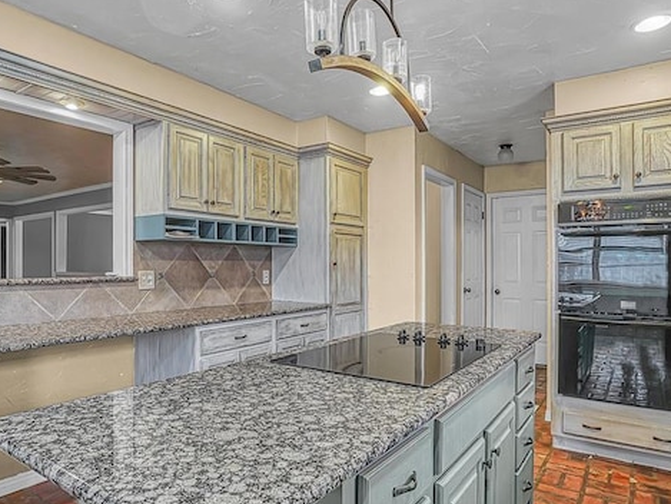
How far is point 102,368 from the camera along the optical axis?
279cm

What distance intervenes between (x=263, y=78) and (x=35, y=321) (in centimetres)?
203

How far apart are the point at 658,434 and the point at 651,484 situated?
1.04 feet

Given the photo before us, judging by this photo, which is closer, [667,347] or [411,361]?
[411,361]

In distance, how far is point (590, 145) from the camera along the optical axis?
3.14 metres

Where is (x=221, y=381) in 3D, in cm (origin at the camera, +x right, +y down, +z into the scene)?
(-34, 38, 138)

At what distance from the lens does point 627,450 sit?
3.02m

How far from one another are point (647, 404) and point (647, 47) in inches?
81.7

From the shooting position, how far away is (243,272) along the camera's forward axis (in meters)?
3.91

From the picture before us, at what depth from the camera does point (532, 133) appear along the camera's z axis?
4521 millimetres

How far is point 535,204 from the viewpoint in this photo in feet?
18.4

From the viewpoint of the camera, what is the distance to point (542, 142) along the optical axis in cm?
480

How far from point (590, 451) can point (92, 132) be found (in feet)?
12.6

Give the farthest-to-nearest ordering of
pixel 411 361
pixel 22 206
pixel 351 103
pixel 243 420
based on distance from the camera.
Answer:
pixel 351 103
pixel 22 206
pixel 411 361
pixel 243 420

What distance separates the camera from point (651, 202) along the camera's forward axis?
2910 mm

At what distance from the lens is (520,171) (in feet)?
18.8

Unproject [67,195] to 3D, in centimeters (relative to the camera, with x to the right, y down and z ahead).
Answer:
(-197, -42, 341)

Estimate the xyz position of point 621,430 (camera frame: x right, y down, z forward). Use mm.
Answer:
(1766, 1105, 2996)

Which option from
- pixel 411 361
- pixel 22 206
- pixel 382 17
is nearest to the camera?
pixel 411 361

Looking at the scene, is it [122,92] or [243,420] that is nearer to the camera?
[243,420]

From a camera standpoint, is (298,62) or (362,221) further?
(362,221)

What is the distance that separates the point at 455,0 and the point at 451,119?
1831mm

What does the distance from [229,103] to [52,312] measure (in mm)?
1860
